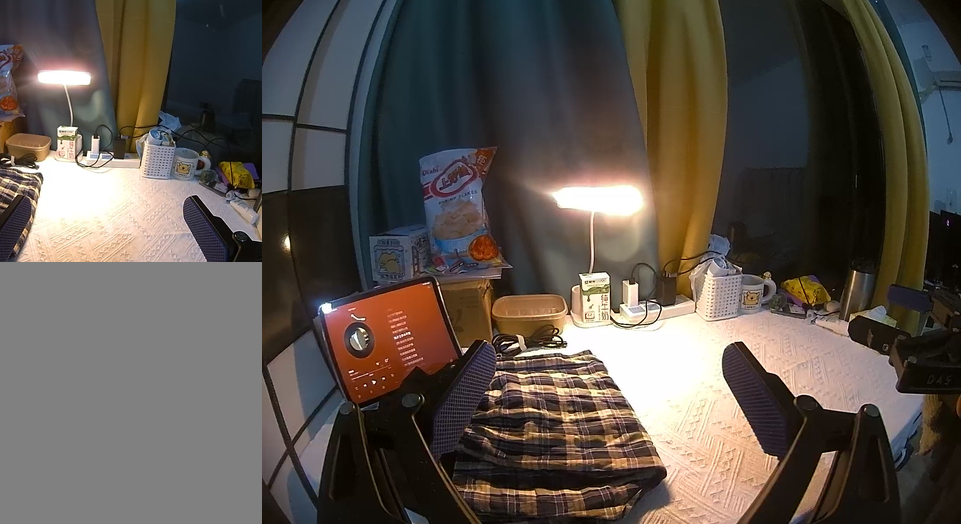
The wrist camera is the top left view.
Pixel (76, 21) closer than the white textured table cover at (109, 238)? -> no
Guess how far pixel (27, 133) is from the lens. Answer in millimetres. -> 674 mm
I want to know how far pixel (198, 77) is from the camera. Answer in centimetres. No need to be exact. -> 66 cm
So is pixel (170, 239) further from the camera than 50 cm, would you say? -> no
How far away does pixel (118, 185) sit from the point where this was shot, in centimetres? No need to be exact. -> 52 cm
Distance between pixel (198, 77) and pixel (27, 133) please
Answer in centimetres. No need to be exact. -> 73 cm
